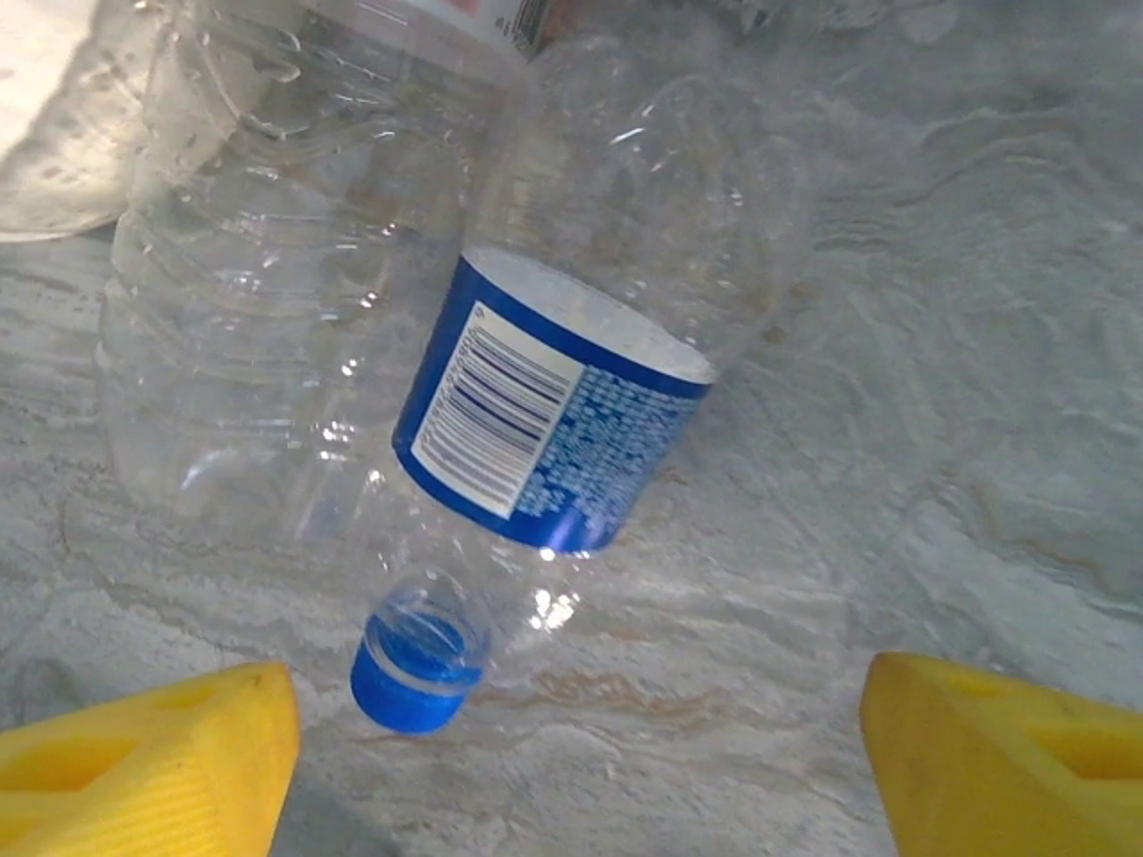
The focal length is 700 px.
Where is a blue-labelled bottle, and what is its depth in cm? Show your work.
Pixel: (636, 227)
Opposite edges: (360, 702), (713, 81)
Size in the image = √((713 − 360)² + (702 − 81)²) = 714 px
Real size ≈ 16.9 cm
Distance = focal length × real size / size in the image = 700 × 16.9 / 714 = 16.6 cm
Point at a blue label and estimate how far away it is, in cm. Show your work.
Pixel: (533, 429)
Opposite edges: (422, 366), (646, 481)
Size in the image = √((646 − 422)² + (481 − 366)²) = 252 px
Real size ≈ 5.0 cm
Distance = focal length × real size / size in the image = 700 × 5.0 / 252 = 13.9 cm
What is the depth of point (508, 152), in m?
0.171
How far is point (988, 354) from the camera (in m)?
0.160
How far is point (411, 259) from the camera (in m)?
0.181
